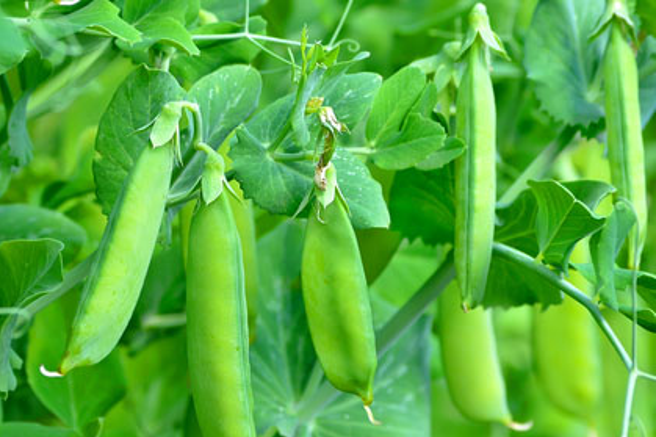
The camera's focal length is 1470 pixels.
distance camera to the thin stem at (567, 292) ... 16.2 in.
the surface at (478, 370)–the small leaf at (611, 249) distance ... 3.6 in.
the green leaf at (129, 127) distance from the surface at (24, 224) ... 3.0 in.
